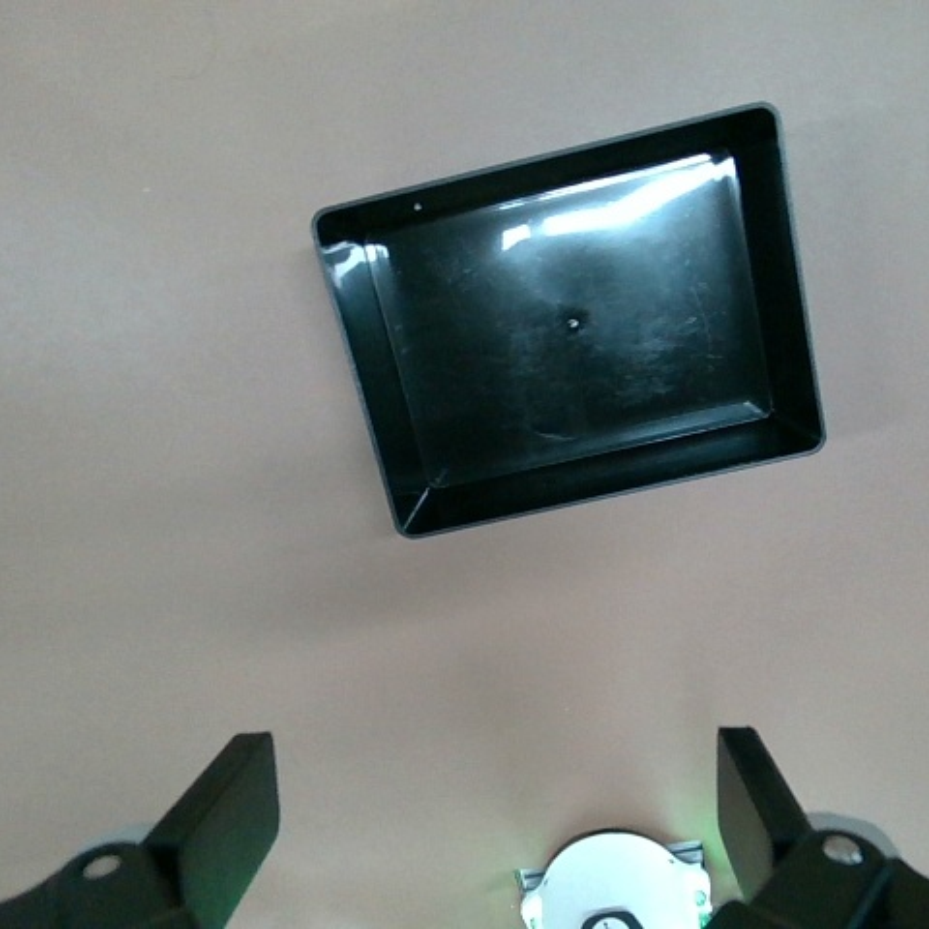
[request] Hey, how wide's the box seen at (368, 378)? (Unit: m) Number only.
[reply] 0.328
